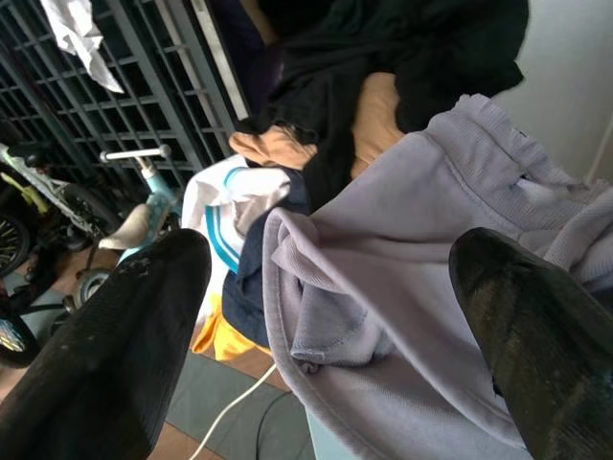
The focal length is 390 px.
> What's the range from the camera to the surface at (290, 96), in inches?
approximately 14.0 inches
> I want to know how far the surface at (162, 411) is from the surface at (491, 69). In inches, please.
approximately 15.2 inches
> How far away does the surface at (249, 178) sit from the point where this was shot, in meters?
approximately 0.361 meters
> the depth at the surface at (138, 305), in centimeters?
approximately 6.5 centimeters
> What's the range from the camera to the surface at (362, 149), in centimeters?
approximately 30.4 centimeters
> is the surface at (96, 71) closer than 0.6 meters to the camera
no
